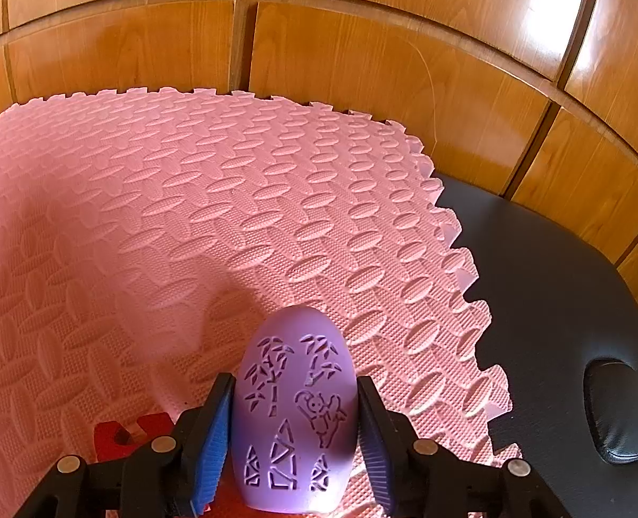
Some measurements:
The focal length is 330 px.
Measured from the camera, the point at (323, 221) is 20 cm away.
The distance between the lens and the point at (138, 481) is 5 cm.
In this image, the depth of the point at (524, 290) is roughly 22 cm.
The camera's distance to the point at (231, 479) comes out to 10 cm.
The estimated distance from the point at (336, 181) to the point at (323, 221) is 5 cm.
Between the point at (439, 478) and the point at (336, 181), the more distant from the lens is the point at (336, 181).
